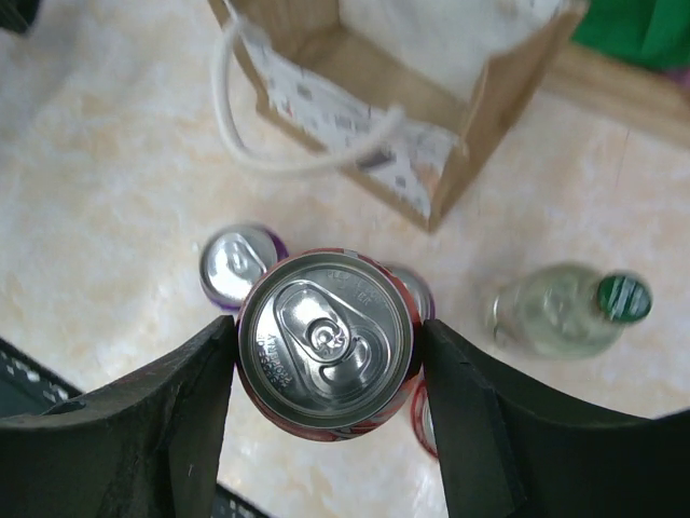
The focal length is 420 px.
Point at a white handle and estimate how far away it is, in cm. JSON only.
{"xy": [319, 164], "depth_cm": 24.1}
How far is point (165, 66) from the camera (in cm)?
45.0
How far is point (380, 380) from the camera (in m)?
0.130
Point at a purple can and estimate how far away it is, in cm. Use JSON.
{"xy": [240, 253], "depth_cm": 28.5}
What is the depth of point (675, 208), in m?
0.387
